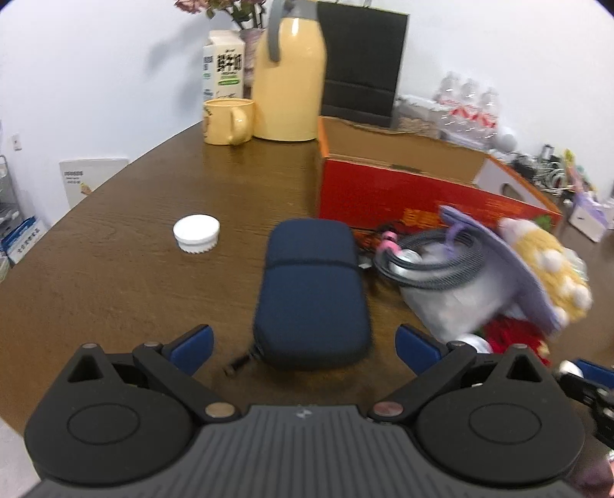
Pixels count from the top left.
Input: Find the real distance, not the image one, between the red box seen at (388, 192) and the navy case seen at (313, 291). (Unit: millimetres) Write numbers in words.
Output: one hundred thirty-nine millimetres
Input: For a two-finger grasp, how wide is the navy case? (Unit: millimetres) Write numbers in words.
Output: sixty-nine millimetres
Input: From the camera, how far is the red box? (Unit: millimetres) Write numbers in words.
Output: two hundred sixty-two millimetres
